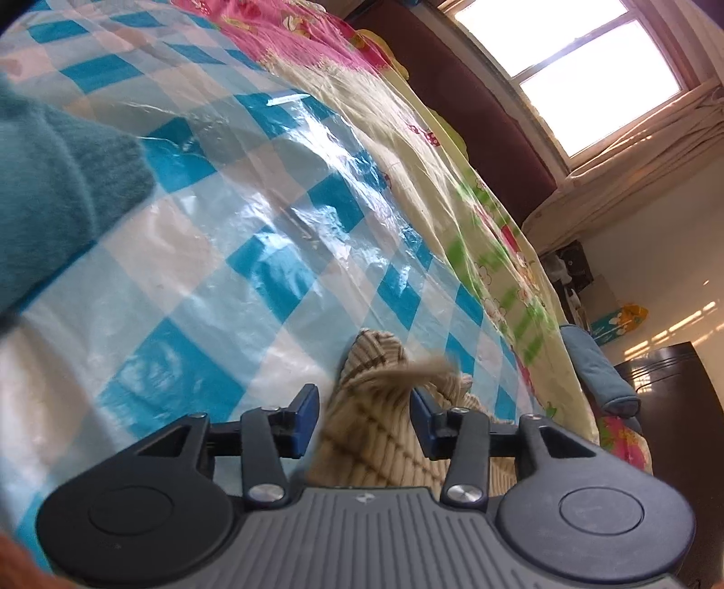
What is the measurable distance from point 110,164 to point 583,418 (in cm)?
79.3

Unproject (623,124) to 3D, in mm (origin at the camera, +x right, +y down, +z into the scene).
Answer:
(1766, -1283, 1496)

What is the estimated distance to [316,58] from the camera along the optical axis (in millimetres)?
481

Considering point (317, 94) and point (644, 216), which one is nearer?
point (317, 94)

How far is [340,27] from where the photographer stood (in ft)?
2.547

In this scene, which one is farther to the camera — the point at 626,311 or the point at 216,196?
the point at 626,311

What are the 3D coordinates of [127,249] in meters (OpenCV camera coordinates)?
(-0.122, -0.033, 0.140)

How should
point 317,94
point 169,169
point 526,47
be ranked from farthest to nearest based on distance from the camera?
1. point 526,47
2. point 317,94
3. point 169,169

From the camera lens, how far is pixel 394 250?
1.187ft

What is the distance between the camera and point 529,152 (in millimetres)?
1646

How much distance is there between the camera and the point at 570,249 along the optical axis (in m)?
1.794

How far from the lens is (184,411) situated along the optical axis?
13.6 centimetres

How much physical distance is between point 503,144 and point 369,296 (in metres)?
1.852

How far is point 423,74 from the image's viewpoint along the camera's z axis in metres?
1.540

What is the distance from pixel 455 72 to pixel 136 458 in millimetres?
2102

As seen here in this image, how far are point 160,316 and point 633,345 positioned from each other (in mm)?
2029

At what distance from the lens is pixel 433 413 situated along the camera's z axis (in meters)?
0.109

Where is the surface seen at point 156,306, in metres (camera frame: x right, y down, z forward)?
(-0.102, -0.003, 0.144)

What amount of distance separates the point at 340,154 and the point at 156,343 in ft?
0.904

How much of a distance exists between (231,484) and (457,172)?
0.875 metres

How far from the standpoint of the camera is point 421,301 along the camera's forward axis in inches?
14.37

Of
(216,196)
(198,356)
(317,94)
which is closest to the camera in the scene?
(198,356)

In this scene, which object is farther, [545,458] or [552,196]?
[552,196]
